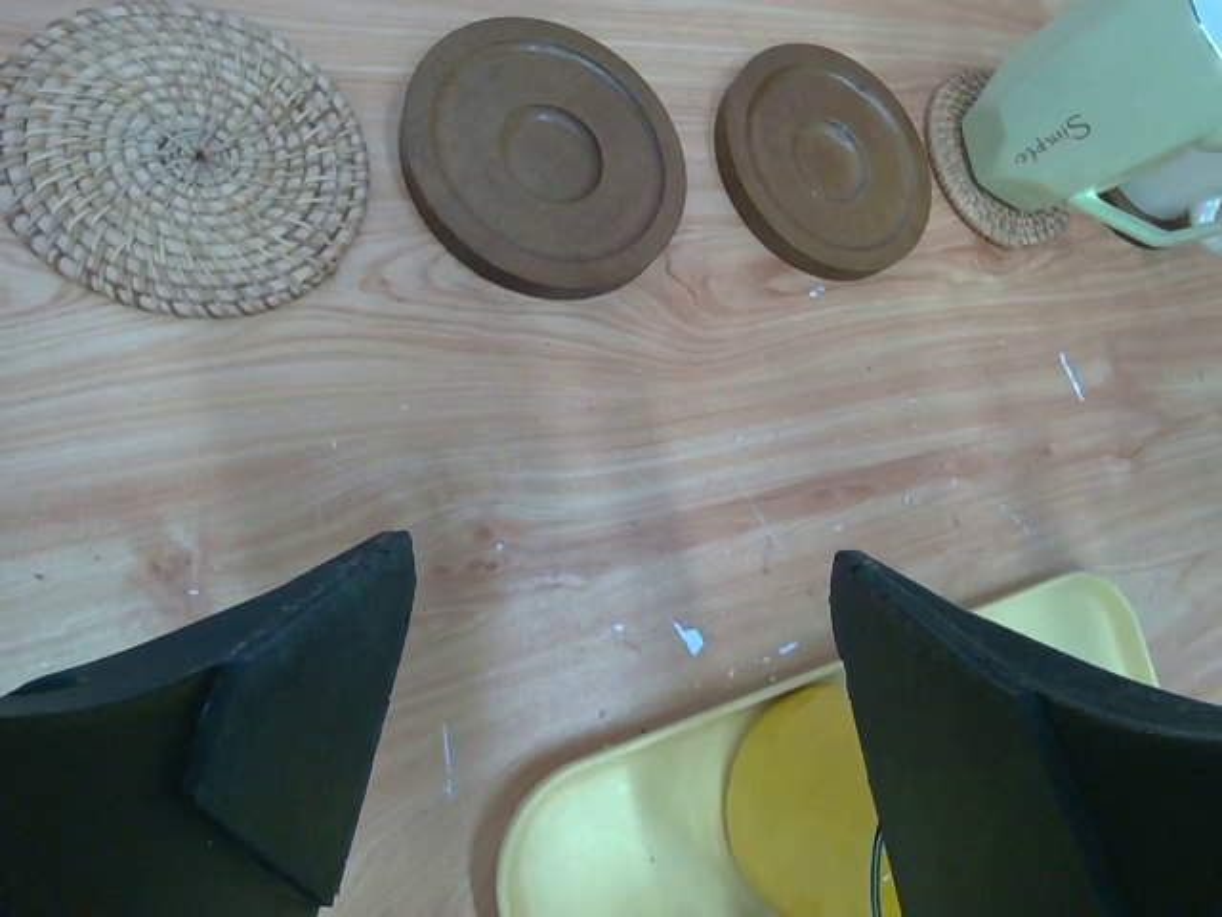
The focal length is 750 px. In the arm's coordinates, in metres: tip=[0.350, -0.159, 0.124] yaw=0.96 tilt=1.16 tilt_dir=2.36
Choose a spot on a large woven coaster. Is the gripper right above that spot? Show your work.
Large woven coaster: at (184, 163)
Spot straight below the gripper: (503, 597)
Offset right in the picture: about -0.113 m
Offset up in the picture: about 0.128 m
Picture right, in the arm's axes = (cos(yaw), sin(yaw)) = (cos(0.96), sin(0.96)) = (0.574, 0.819)
Picture up, in the arm's axes = (-sin(yaw), cos(yaw)) = (-0.819, 0.574)
Move = offset right * picture right + offset up * picture up = -0.113 * (0.574, 0.819) + 0.128 * (-0.819, 0.574) = (-0.170, -0.019) m
New position = tip + move = (0.350, -0.159) + (-0.170, -0.019) = (0.180, -0.178) m
Length of the move = sqrt((-0.170)^2 + (-0.019)^2) = 0.171 m
Lined up (within 0.02 m)? 0.171 >= 0.02, so no
